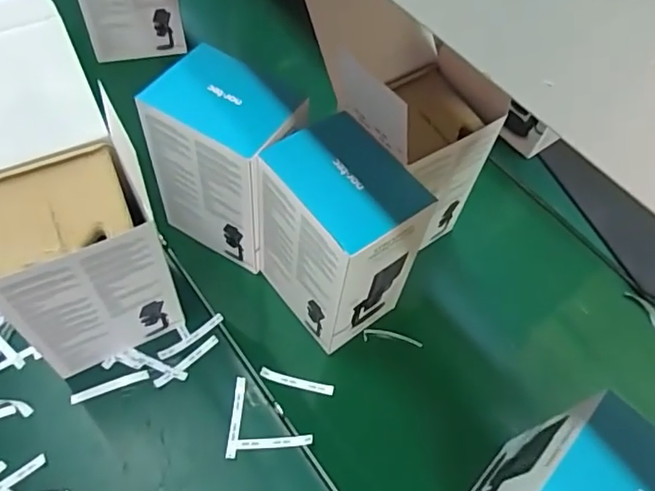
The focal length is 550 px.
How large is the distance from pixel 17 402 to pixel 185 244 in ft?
0.92

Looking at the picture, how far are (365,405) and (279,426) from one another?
13.6 centimetres

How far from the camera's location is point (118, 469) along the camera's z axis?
0.59 metres

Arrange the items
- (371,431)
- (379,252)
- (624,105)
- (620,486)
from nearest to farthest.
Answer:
(624,105), (620,486), (379,252), (371,431)

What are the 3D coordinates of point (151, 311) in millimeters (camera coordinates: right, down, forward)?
(-196, 74, 614)

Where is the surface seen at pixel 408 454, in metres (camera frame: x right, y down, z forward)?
(0.098, 0.253, 0.674)

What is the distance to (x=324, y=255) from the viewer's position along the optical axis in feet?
1.75

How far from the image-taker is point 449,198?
70.1cm

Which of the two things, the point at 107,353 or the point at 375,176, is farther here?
the point at 107,353

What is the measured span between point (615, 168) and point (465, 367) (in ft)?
2.02

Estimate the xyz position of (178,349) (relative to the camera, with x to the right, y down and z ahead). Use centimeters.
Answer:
(-18.0, 12.5, 66.3)

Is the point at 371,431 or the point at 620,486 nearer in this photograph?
the point at 620,486

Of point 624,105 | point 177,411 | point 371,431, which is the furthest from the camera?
point 371,431

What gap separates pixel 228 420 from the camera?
0.62 metres

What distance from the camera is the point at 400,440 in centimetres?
68.5

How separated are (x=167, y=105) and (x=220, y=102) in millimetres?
55

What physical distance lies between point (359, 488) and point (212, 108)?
0.47 meters

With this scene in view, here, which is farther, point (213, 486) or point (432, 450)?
point (432, 450)

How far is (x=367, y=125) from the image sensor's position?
0.57 metres

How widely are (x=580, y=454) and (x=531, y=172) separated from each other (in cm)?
55.5

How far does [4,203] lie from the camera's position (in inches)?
19.61

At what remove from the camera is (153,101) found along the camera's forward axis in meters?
0.58

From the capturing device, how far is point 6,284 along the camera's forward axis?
45.5 cm
